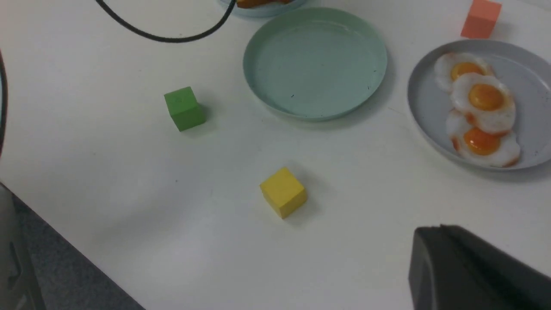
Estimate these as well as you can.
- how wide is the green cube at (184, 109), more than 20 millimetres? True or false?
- true
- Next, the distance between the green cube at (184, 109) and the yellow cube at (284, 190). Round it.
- The distance is about 17 centimetres.
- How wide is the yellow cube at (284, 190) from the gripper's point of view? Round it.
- About 4 centimetres.
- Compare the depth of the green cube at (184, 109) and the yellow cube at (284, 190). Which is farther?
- The farther one is the green cube.
